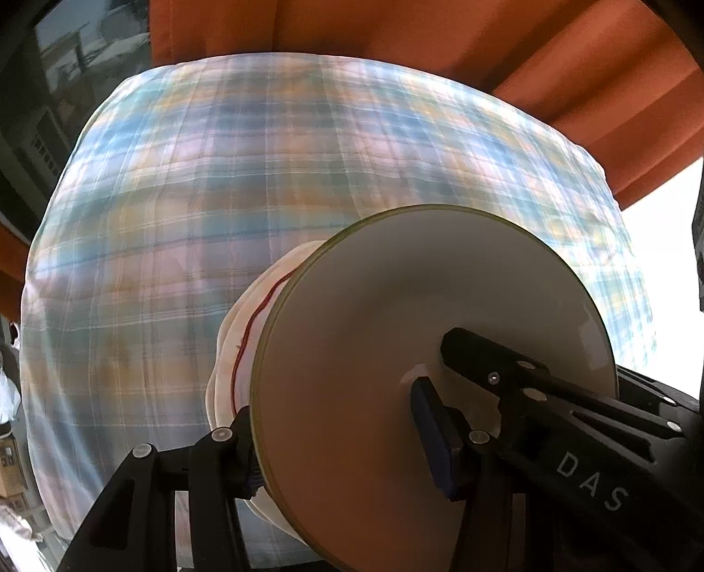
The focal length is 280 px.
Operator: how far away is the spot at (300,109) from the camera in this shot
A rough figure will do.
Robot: I'd estimate 27 cm.
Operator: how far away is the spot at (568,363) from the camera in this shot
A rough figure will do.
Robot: I'd estimate 9 cm.
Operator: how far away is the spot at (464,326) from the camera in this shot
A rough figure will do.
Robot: I'd estimate 12 cm.
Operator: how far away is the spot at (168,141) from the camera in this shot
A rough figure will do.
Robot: I'd estimate 21 cm.
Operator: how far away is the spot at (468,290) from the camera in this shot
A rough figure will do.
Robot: I'd estimate 11 cm.
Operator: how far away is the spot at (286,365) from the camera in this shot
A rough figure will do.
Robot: I'd estimate 8 cm.
